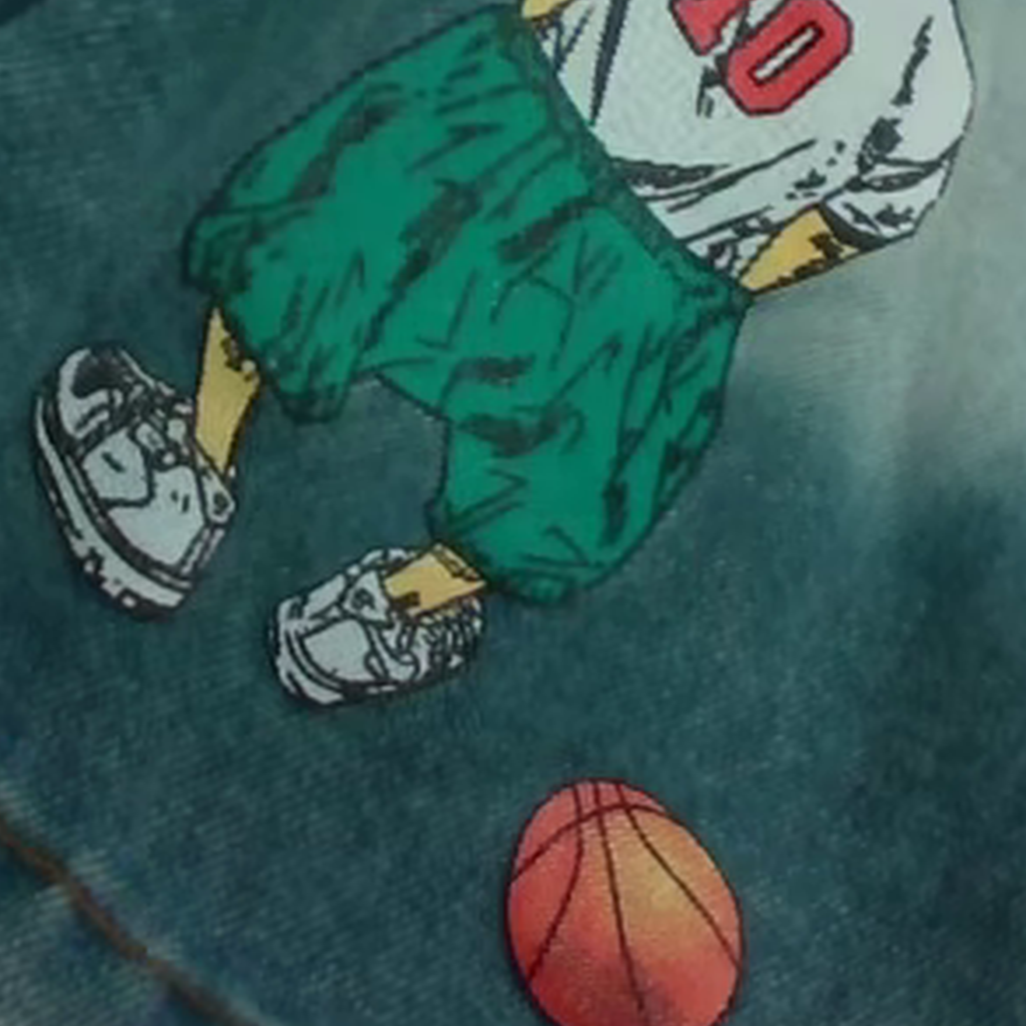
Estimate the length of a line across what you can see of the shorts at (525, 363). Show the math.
True size: about 5.6 cm
Endpoints: (315, 106), (654, 521)
Apparent size = sqrt((654 - 315)^2 + (521 - 106)^2) = 536 px
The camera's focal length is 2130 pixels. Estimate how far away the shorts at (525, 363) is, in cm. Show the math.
Distance = focal length * true size / apparent size = 2130 * 5.6 / 536 = 22.3 cm
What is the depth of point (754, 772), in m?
0.220
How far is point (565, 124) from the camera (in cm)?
23.4
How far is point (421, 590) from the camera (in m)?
0.209
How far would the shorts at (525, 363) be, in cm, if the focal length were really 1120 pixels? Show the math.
Distance = focal length * true size / apparent size = 1120 * 5.6 / 536 = 11.7 cm
